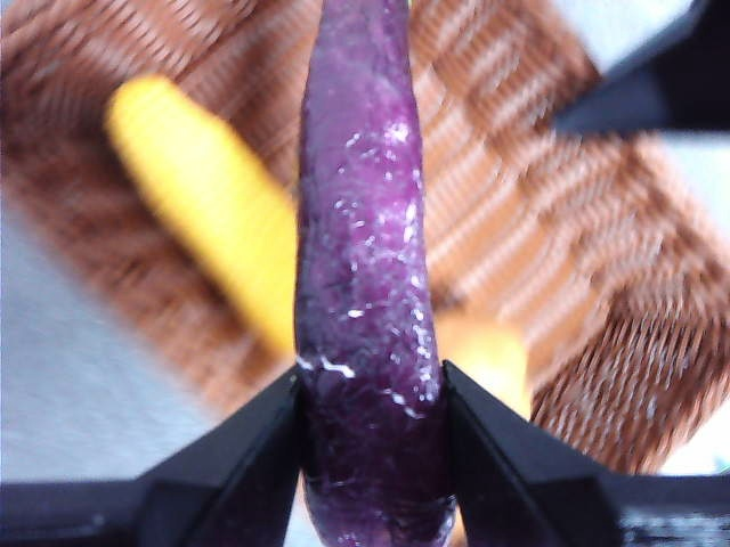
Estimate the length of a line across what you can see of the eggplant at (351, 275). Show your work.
Real span ~ 2.7 cm
Edges: (296, 281), (426, 269)
Apparent span = sqrt((426 - 296)**2 + (281 - 269)**2) = 131 px
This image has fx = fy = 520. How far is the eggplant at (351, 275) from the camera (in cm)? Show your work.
Distance = focal length * real span / apparent span = 520 * 2.7 / 131 = 10.7 cm
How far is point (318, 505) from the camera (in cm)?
10.4
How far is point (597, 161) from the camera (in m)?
0.255
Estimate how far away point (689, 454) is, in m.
0.388
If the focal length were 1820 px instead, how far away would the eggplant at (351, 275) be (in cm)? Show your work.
Distance = focal length * real span / apparent span = 1820 * 2.7 / 131 = 37.5 cm
